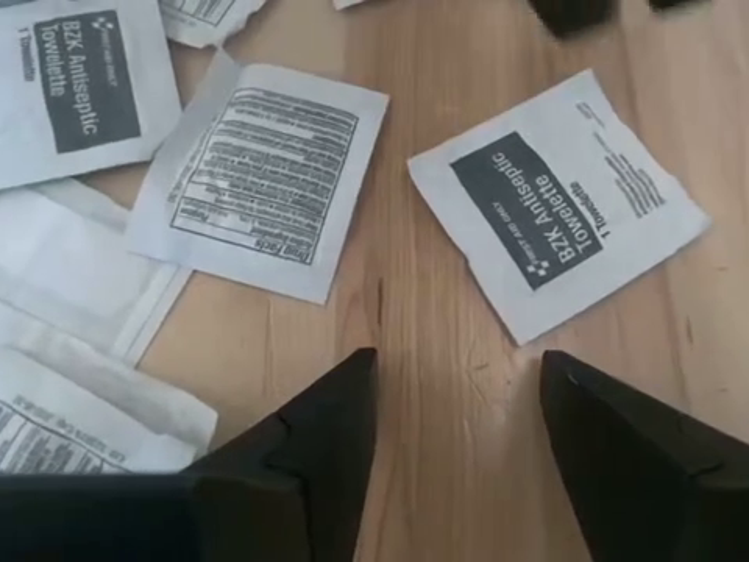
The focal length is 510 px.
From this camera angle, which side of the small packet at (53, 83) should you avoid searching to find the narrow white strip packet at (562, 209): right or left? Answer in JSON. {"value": "left"}
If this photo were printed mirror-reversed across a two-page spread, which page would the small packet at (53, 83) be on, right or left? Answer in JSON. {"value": "right"}
